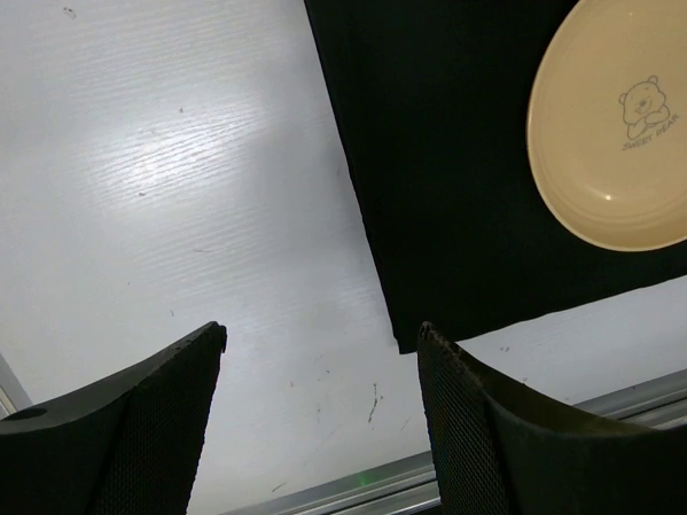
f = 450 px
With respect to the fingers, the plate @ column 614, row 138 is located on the right.
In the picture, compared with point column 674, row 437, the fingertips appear higher.
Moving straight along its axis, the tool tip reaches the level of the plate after 21.0cm.
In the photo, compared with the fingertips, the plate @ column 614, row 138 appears higher.
